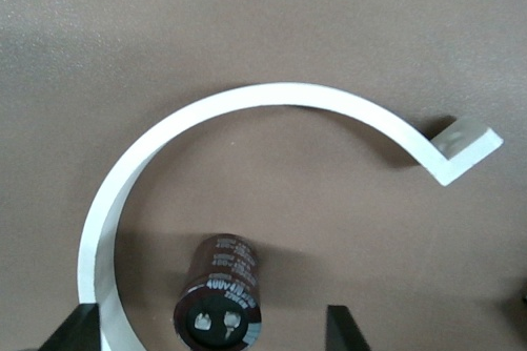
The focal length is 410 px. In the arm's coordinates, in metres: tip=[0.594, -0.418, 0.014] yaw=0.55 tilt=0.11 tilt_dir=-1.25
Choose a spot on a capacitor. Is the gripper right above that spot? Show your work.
Capacitor: at (217, 296)
Going straight down, the gripper lands at: (213, 330)
Error right in the image ≈ 0.004 m
Error up in the image ≈ 0.027 m
Image right, in the arm's axes = (cos(yaw), sin(yaw)) = (cos(0.55), sin(0.55)) = (0.853, 0.523)
Image up, in the arm's axes = (-sin(yaw), cos(yaw)) = (-0.523, 0.853)
Move = error right * image right + error up * image up = 0.004 * (0.853, 0.523) + 0.027 * (-0.523, 0.853) = (-0.011, 0.025) m
Target = tip + move = (0.594, -0.418) + (-0.011, 0.025) = (0.583, -0.393) m
Length of the move = sqrt((-0.011)^2 + 0.025^2) = 0.027 m
Lined up (within 0.02 m)? 0.027 >= 0.02, so no
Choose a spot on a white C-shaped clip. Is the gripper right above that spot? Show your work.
White C-shaped clip: at (246, 102)
Going straight down, the gripper lands at: (213, 330)
Error right in the image ≈ 0.015 m
Error up in the image ≈ 0.091 m
Image right, in the arm's axes = (cos(yaw), sin(yaw)) = (cos(0.55), sin(0.55)) = (0.853, 0.523)
Image up, in the arm's axes = (-sin(yaw), cos(yaw)) = (-0.523, 0.853)
Move = error right * image right + error up * image up = 0.015 * (0.853, 0.523) + 0.091 * (-0.523, 0.853) = (-0.035, 0.085) m
Target = tip + move = (0.594, -0.418) + (-0.035, 0.085) = (0.559, -0.333) m
Length of the move = sqrt((-0.035)^2 + 0.085^2) = 0.092 m
Lined up (within 0.02 m)? 0.092 >= 0.02, so no
